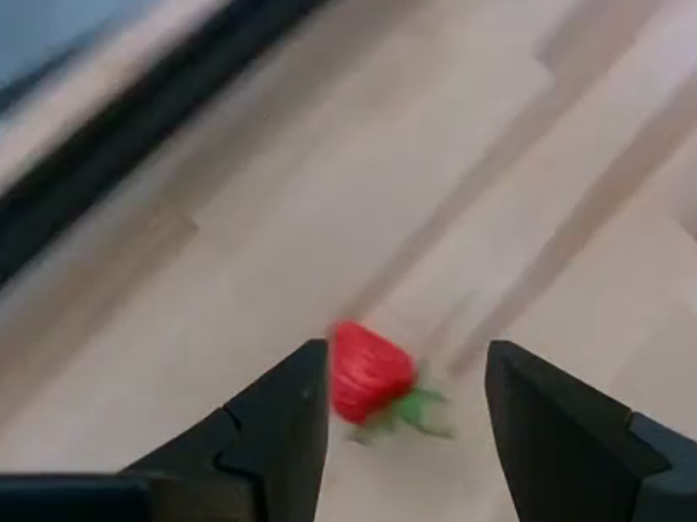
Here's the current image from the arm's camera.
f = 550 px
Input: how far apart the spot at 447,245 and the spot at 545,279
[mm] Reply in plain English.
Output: Straight-line distance, the spot at 447,245 to the spot at 545,279: 40 mm.
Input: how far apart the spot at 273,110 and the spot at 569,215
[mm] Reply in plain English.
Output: Straight-line distance, the spot at 273,110 to the spot at 569,215: 120 mm.
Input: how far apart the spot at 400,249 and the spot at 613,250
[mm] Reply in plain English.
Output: Straight-line distance, the spot at 400,249 to the spot at 613,250: 85 mm.
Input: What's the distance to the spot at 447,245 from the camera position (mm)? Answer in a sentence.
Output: From the lens, the spot at 447,245 is about 206 mm away.
